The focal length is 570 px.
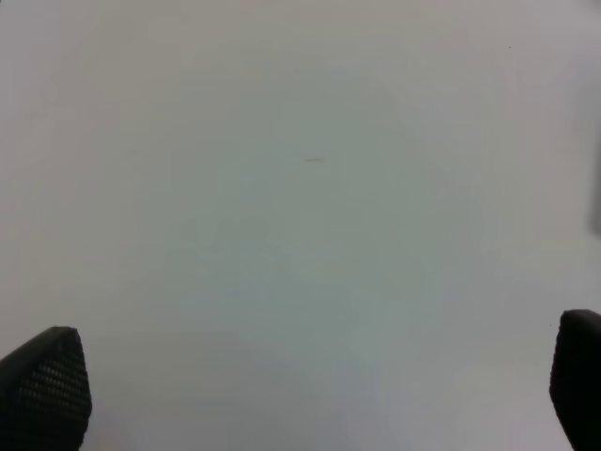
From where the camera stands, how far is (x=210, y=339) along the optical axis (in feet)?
1.238

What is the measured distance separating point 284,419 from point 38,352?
0.268 metres

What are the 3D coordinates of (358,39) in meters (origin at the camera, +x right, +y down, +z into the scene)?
(0.052, -0.176, 0.544)

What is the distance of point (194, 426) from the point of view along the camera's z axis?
0.348 meters

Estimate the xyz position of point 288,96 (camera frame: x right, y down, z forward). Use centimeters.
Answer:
(-1.3, -11.4, 50.0)

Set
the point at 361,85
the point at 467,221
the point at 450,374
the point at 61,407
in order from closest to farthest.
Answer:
1. the point at 61,407
2. the point at 450,374
3. the point at 467,221
4. the point at 361,85

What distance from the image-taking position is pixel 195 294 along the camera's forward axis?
0.394 meters

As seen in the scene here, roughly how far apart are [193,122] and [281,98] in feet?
0.258

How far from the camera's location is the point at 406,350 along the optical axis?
37.9 centimetres

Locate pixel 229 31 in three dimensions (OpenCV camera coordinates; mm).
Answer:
(-69, -183, 540)

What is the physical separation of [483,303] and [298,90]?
0.239m

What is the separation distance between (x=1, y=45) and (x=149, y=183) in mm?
209

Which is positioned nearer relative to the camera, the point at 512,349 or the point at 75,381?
the point at 75,381

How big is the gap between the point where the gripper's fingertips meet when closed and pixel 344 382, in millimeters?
257

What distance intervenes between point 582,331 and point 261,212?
1.108ft

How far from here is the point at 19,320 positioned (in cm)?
37.9

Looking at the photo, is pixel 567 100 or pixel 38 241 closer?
pixel 38 241

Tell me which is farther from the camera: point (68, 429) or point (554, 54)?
point (554, 54)

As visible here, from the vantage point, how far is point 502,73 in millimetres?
528

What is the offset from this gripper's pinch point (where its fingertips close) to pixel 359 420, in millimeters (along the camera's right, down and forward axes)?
(31, 91, 233)

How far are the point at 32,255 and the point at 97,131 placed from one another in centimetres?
11.8

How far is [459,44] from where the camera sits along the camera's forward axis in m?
0.547

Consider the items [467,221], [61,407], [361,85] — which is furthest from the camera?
[361,85]

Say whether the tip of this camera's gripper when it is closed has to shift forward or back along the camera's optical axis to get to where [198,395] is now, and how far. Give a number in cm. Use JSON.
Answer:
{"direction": "forward", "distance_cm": 23.8}

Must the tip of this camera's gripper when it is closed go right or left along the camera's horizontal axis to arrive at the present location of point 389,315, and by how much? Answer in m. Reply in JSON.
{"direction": "right", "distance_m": 0.055}

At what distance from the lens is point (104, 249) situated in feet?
1.346

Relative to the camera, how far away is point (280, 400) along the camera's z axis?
1.175ft
